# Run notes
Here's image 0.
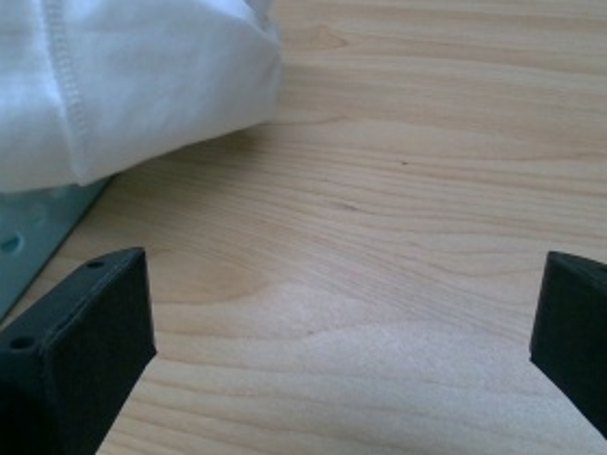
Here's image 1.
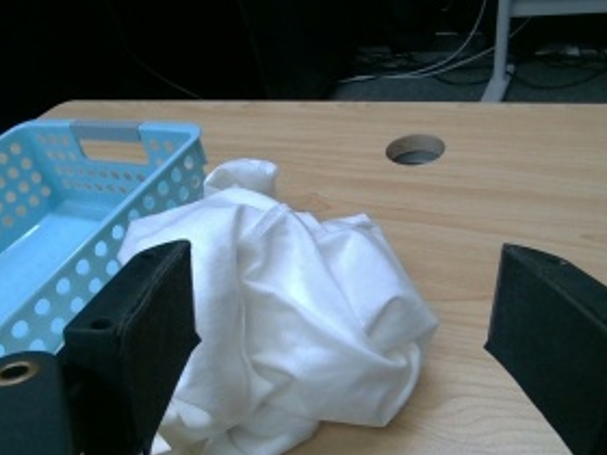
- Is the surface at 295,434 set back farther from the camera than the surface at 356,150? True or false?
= false
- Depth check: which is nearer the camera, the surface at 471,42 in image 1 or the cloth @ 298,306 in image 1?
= cloth @ 298,306 in image 1
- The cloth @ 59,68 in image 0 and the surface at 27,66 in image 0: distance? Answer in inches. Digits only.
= 0.3
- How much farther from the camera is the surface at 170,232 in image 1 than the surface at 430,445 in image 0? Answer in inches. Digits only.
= 2.6
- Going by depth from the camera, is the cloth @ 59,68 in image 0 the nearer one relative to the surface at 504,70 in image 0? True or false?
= true
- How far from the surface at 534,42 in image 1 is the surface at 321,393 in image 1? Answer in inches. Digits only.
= 78.6
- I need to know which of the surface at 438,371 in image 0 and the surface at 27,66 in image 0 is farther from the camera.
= surface at 438,371 in image 0
